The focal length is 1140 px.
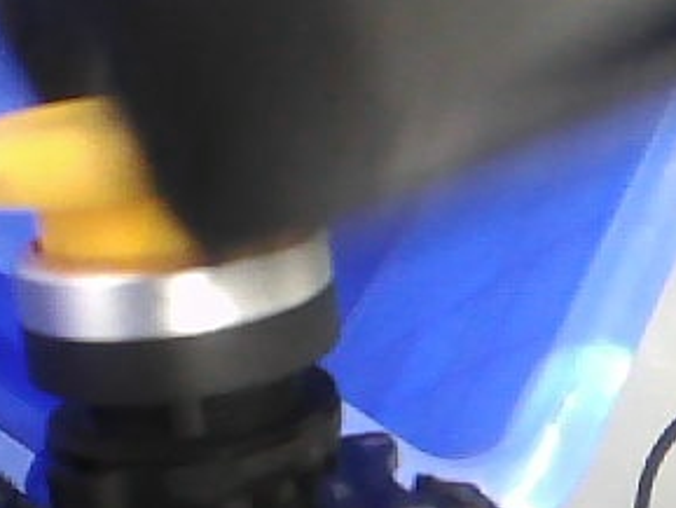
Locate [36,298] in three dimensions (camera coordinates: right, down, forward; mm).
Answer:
(-27, 4, 100)

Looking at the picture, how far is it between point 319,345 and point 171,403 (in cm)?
1.5

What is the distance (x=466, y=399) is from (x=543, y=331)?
0.073ft

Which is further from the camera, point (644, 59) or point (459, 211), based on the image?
point (459, 211)

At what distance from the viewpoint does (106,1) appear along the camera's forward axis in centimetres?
8.3

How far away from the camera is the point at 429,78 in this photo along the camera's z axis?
0.218 ft

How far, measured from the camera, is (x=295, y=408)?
10.8 cm

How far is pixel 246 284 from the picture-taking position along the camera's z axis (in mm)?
99

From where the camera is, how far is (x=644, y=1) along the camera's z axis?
6.6 cm

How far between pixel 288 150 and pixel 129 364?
3.2cm

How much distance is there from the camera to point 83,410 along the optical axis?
0.105 m

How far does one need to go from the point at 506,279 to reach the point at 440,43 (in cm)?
20.1

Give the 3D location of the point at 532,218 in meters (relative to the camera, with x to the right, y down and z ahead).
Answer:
(0.045, -0.008, 0.278)

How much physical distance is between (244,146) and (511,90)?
19 millimetres

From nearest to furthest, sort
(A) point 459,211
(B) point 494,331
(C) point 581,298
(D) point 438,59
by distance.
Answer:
1. (D) point 438,59
2. (C) point 581,298
3. (B) point 494,331
4. (A) point 459,211

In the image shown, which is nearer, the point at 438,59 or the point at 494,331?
the point at 438,59

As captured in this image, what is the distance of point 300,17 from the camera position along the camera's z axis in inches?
2.67

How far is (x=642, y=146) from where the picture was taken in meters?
0.245

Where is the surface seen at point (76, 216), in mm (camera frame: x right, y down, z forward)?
(-23, -3, 98)

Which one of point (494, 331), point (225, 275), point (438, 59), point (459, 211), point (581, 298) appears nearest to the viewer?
point (438, 59)

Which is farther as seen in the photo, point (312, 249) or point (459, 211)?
point (459, 211)

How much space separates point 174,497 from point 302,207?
0.036 m

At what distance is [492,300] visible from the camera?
0.262 m
